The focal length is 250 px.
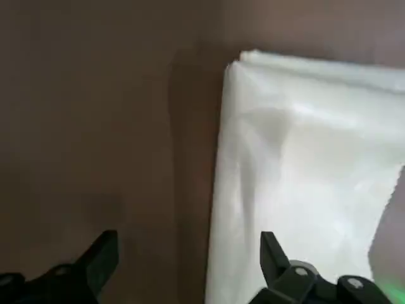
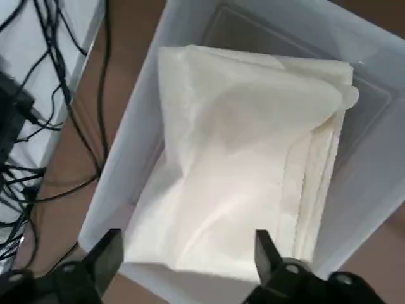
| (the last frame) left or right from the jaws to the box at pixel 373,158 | right |
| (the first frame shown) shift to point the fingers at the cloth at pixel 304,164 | right 0.086 metres; up 0.038 metres |
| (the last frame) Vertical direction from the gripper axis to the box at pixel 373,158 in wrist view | up |
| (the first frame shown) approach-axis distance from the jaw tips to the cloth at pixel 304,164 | 0.042 metres |
